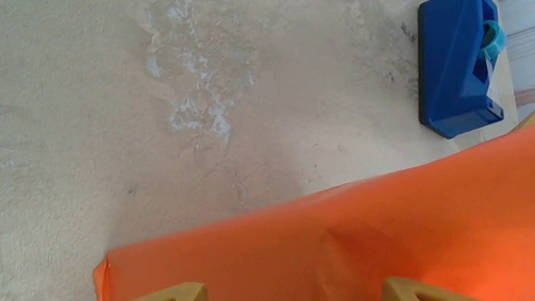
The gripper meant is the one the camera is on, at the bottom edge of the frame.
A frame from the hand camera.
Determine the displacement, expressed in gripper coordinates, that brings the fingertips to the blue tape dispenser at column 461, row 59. right 17.3 cm, down 3.3 cm, forward 34.9 cm
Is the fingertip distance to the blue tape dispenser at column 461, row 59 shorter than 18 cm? no
